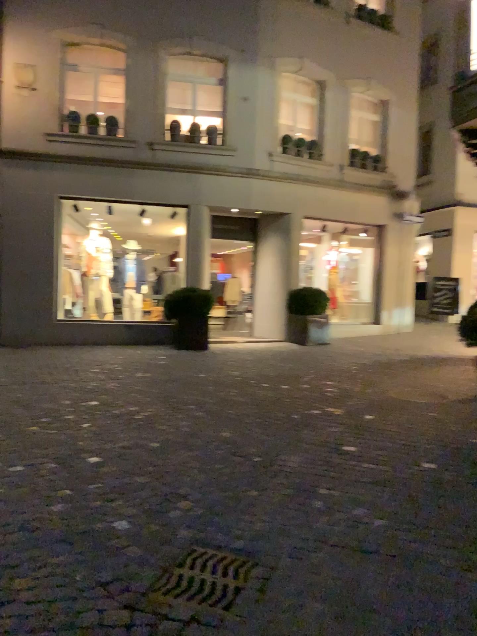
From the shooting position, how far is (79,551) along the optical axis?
101 inches

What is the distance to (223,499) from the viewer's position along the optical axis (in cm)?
326

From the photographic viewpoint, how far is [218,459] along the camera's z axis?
3924mm

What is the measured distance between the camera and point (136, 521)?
2916mm

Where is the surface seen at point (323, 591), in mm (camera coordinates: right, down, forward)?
(375, 1230, 2311)

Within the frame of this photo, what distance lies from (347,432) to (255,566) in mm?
2262

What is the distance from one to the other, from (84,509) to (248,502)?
969mm

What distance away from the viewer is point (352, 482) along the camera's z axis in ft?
11.6

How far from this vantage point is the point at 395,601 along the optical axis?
223 cm

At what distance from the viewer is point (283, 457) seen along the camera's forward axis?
13.1 ft

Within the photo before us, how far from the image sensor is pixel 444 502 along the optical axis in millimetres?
3232

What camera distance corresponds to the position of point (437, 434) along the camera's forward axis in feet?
14.9

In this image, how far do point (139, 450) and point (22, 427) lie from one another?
3.46 ft

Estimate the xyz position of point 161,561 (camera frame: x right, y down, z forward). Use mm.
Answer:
(-367, 1208, 2541)

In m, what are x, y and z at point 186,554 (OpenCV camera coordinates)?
(-0.25, 1.21, 2.62)
